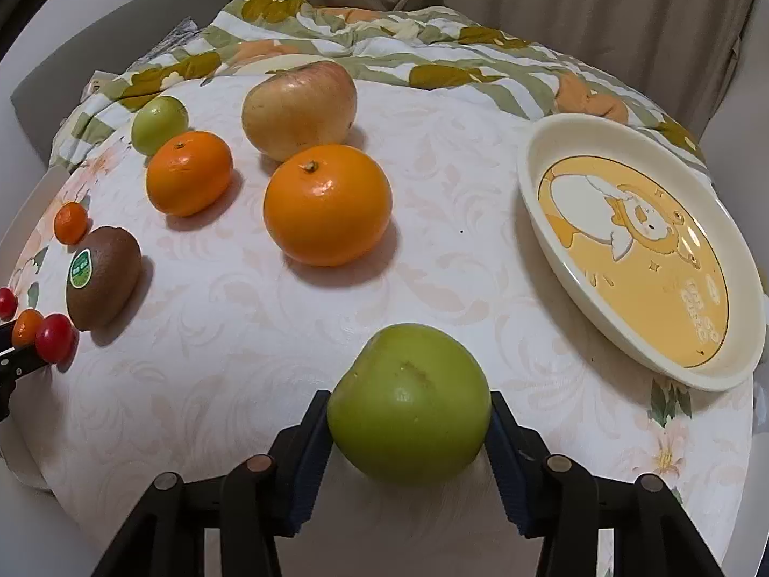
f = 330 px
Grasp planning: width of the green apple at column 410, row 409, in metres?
Roughly 0.045 m.
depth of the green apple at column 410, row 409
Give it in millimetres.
83 mm, roughly.
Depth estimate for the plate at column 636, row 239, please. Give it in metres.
It's roughly 0.166 m from the lens.
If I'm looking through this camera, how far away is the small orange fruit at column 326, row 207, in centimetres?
The depth is 11.9 cm.
